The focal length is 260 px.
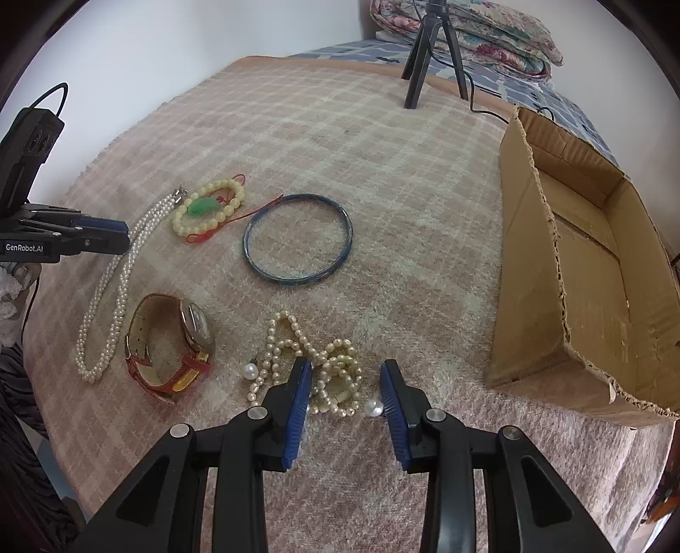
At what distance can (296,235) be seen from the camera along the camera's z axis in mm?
161

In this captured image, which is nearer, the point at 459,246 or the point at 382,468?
the point at 382,468

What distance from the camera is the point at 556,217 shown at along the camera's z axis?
16.5 cm

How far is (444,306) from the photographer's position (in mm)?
137

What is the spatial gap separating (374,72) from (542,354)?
493mm

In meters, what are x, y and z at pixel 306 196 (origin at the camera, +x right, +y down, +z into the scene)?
(-0.025, -0.070, 0.174)

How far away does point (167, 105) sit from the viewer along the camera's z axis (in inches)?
12.96

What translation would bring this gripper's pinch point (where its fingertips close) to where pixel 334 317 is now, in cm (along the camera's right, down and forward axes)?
(-0.5, -2.5, 0.7)

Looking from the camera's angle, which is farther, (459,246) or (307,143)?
(307,143)

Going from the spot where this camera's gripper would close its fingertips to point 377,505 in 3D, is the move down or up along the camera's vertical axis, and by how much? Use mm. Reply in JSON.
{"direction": "down", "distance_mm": 61}

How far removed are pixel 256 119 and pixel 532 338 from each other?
1.076 ft

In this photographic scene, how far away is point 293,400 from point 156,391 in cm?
8.3

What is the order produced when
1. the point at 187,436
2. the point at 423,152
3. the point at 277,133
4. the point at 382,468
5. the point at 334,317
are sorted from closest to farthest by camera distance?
1. the point at 187,436
2. the point at 382,468
3. the point at 334,317
4. the point at 423,152
5. the point at 277,133

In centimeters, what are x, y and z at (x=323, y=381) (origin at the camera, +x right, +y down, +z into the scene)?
(-0.9, 4.1, 12.1)

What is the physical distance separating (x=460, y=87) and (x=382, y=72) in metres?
0.147

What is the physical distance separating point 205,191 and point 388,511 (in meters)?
0.251

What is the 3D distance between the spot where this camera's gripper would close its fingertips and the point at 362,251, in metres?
0.068

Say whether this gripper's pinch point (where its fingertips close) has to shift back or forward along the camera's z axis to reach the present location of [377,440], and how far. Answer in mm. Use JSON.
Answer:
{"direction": "back", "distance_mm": 21}

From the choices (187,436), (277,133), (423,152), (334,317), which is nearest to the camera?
(187,436)

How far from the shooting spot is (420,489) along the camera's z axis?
95mm

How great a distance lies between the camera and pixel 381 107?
0.830ft

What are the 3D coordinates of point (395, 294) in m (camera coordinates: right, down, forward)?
(0.029, -0.001, 0.141)

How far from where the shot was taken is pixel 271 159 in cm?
20.2

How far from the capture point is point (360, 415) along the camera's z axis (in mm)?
114

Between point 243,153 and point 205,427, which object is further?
point 243,153

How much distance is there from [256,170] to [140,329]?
0.153m

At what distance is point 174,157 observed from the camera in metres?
0.222
